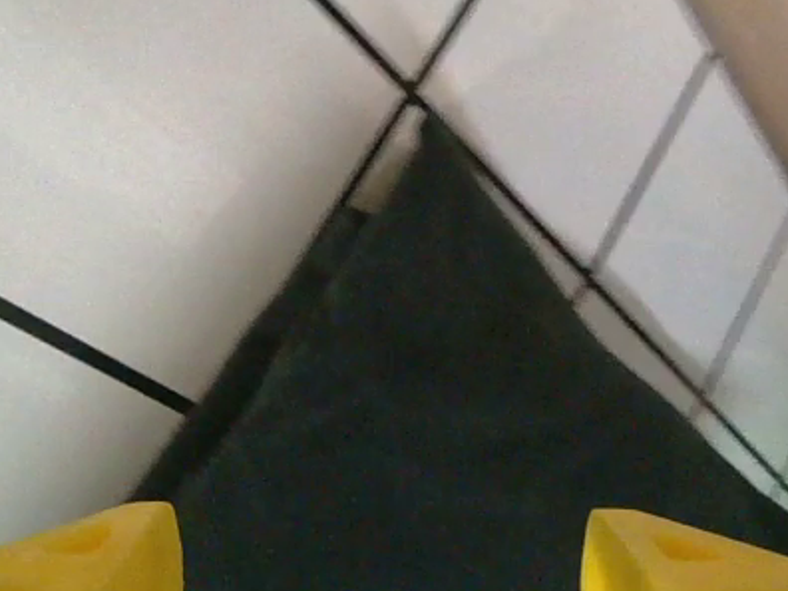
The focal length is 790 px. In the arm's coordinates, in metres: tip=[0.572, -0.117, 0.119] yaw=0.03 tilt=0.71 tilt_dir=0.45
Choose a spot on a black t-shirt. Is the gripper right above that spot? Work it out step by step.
Black t-shirt: at (474, 436)
Spot straight below the gripper: (93, 343)
Offset right in the picture ≈ 0.101 m
Offset up in the picture ≈ -0.042 m
Picture right, in the arm's axes = (cos(yaw), sin(yaw)) = (cos(0.03), sin(0.03)) = (1.000, 0.030)
Picture up, in the arm's axes = (-sin(yaw), cos(yaw)) = (-0.030, 1.000)
Move = offset right * picture right + offset up * picture up = 0.101 * (1.000, 0.030) + (-0.042) * (-0.030, 1.000) = (0.102, -0.039) m
New position = tip + move = (0.572, -0.117) + (0.102, -0.039) = (0.674, -0.156) m
Distance to move = sqrt(0.102^2 + (-0.039)^2) = 0.109 m
Lined up (within 0.02 m)? 0.109 >= 0.02, so no
